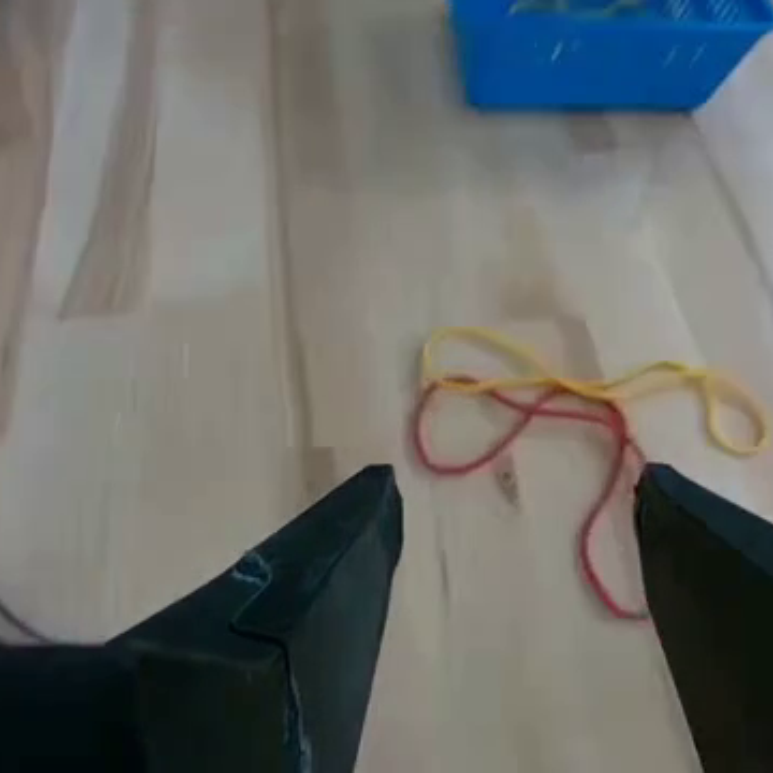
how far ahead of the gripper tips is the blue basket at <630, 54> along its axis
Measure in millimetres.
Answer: 261 millimetres
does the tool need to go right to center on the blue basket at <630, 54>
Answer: Yep
